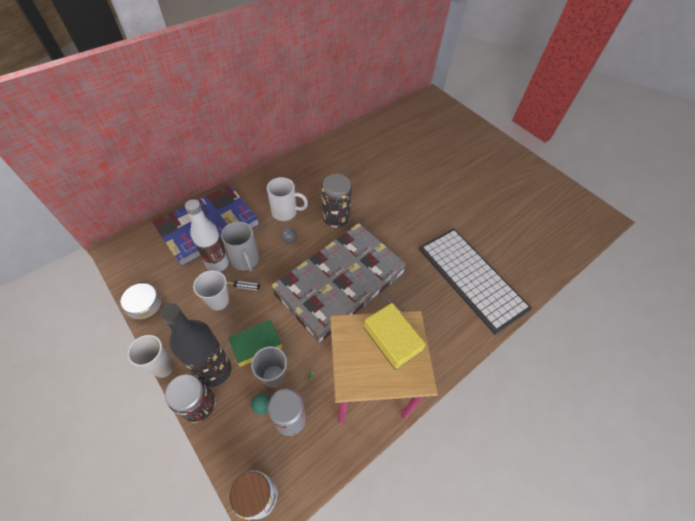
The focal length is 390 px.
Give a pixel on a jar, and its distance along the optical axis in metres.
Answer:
(336, 200), 1.019 metres

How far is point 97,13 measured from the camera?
2.034 m

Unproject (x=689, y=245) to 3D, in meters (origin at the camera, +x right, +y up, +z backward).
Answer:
(1.886, 0.084, -2.154)

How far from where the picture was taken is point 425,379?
0.665 metres

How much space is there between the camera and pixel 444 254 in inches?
41.92

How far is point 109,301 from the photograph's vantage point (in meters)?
1.816

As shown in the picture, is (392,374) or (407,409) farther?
(407,409)

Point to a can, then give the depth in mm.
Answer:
(287,412), 724 mm

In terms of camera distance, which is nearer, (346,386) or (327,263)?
(346,386)

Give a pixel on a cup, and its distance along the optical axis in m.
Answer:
(269, 366), 0.884 m

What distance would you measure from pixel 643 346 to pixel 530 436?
74.7 centimetres

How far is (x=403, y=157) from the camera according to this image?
1295 mm

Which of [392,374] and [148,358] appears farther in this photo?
[148,358]

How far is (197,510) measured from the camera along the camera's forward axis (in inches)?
54.65

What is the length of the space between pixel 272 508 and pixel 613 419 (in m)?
1.549

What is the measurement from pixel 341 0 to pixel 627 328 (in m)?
1.875

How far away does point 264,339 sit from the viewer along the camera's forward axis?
0.896 m

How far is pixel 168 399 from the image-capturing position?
2.428ft

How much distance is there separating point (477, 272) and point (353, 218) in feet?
1.241

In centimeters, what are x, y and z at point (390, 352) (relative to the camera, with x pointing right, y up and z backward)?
(7.2, -15.4, -65.1)
